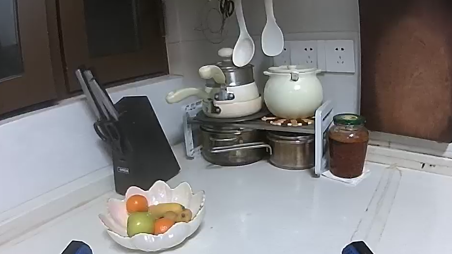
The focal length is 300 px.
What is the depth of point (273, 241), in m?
0.503
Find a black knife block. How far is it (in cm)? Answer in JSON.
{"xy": [143, 160], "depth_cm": 69.9}
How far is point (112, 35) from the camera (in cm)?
76.2
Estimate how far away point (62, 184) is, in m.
0.655
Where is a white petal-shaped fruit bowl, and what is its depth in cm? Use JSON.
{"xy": [159, 193], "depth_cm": 61.6}
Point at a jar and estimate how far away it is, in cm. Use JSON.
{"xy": [348, 136], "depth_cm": 65.1}
